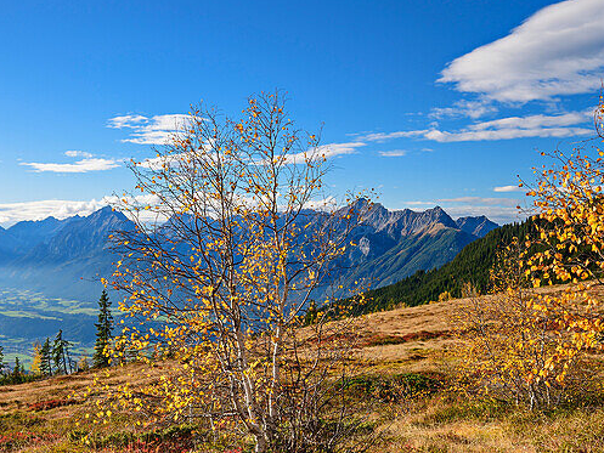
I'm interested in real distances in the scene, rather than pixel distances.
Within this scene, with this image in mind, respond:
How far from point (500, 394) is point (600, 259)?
1536 cm

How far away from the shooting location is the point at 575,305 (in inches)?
388

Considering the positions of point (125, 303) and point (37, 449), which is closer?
point (125, 303)

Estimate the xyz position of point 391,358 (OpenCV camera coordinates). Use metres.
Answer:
(6.69, 10.61, 40.99)

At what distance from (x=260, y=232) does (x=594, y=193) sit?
6620 mm

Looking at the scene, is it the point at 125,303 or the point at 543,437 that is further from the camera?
the point at 543,437

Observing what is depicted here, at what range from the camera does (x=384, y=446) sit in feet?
48.5

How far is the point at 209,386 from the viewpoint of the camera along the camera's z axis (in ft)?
38.0

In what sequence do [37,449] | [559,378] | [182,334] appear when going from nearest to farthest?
[559,378], [182,334], [37,449]

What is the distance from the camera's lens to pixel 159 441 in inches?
582

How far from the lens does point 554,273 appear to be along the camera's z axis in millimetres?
9731

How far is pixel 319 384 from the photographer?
12.3 meters

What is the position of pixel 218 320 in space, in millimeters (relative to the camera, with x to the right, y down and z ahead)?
(-2055, 2292, 12089)

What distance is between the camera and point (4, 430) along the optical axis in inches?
827

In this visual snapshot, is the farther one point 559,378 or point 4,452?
point 4,452

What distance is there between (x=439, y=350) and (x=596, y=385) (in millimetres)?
19944

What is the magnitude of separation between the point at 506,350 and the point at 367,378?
32.1 feet

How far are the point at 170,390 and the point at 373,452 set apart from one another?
601 centimetres

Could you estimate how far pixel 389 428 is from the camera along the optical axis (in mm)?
18420

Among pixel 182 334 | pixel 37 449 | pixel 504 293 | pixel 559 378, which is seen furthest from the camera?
pixel 504 293

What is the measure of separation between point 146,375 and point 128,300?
2063 mm

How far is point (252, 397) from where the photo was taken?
11930 mm

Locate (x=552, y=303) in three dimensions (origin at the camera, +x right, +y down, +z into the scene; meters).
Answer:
(4.19, 1.41, 9.50)
